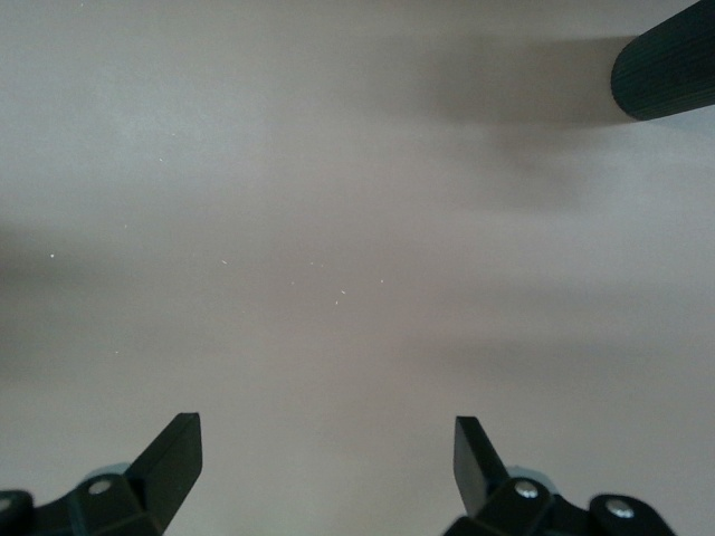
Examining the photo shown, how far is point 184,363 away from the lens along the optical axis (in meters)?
0.573

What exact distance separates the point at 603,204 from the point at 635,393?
0.259 metres

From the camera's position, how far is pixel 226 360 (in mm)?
572

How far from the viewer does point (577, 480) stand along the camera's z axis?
0.598m

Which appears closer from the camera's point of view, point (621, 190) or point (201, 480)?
point (621, 190)

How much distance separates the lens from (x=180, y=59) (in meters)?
0.506

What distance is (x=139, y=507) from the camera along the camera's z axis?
108 millimetres

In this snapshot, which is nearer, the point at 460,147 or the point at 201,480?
the point at 460,147

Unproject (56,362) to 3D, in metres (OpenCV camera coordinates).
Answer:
(-0.408, 0.125, 0.575)

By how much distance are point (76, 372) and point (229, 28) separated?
48.5cm

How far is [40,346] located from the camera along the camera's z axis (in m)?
0.571

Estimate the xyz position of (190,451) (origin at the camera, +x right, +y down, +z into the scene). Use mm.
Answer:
(-56, 61, 143)

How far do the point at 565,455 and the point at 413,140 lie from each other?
1.548 feet

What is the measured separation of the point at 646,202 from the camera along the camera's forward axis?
1.737 ft

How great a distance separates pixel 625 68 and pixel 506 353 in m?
0.359

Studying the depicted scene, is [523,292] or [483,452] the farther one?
[523,292]

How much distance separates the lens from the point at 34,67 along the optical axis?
50.9 cm
